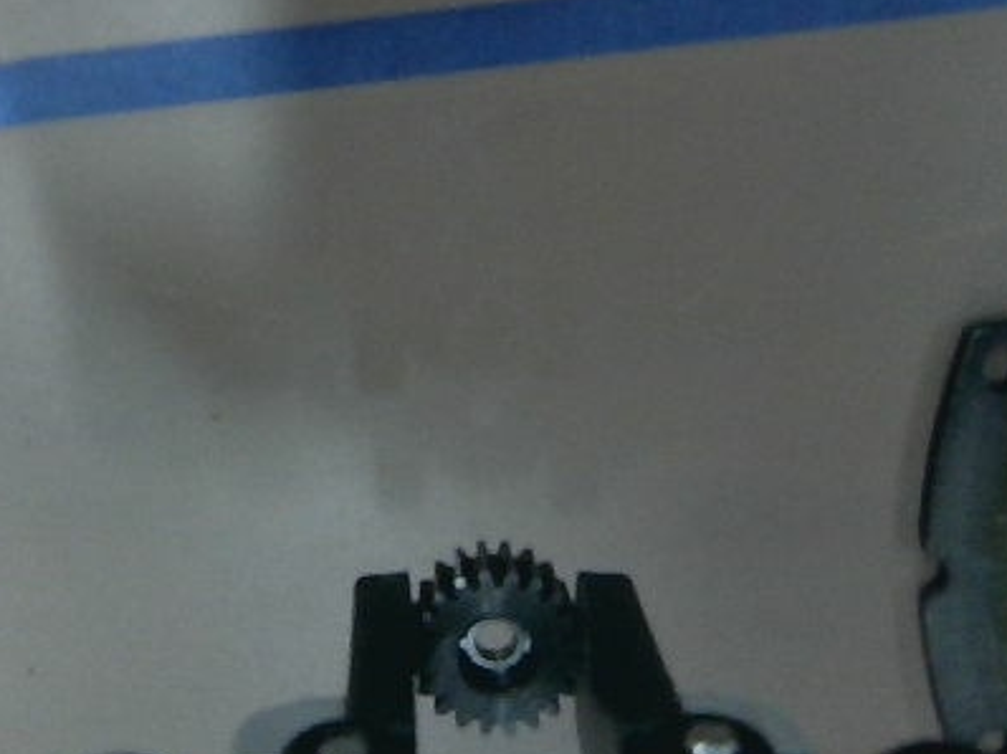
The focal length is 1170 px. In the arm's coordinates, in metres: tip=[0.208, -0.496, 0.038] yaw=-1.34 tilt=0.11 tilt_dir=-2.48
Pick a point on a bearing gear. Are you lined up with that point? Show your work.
Bearing gear: at (499, 613)
Spot straight below the gripper: (492, 648)
Offset right in the image ≈ 0.000 m
Offset up in the image ≈ 0.008 m
Image right, in the arm's axes = (cos(yaw), sin(yaw)) = (cos(-1.34), sin(-1.34)) = (0.229, -0.973)
Image up, in the arm's axes = (-sin(yaw), cos(yaw)) = (0.973, 0.229)
Move = offset right × image right + offset up × image up = 0.000 × (0.229, -0.973) + 0.008 × (0.973, 0.229) = (0.008, 0.002) m
Target = tip + move = (0.208, -0.496) + (0.008, 0.002) = (0.216, -0.494) m
Distance to move = √(0.008² + 0.002²) = 0.008 m
Lined up (within 0.02 m)? 0.008 < 0.02, so yes
